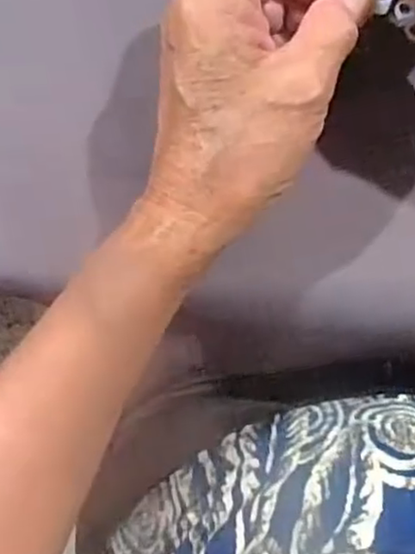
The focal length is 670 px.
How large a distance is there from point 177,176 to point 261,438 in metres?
0.157

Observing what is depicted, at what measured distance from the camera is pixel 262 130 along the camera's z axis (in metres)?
0.235

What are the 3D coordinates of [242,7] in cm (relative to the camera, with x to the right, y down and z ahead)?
(1.2, -9.3, 23.6)

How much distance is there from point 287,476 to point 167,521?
0.238 feet

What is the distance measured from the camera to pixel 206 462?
0.346 metres

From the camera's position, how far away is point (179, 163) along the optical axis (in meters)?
0.243

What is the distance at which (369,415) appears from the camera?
0.321m

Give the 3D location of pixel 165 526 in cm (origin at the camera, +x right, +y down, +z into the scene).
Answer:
(-2.1, 12.6, 33.2)

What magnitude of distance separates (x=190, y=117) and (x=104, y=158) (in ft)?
0.270

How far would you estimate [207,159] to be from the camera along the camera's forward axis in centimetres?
23.5

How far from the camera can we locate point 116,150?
12.30 inches

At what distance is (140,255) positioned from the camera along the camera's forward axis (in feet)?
0.798

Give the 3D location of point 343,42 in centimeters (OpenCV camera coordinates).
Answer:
(5.0, -8.5, 24.7)

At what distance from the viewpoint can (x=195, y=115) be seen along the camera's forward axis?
23.9cm

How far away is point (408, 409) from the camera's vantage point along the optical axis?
0.325 m

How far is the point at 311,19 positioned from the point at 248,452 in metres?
0.202
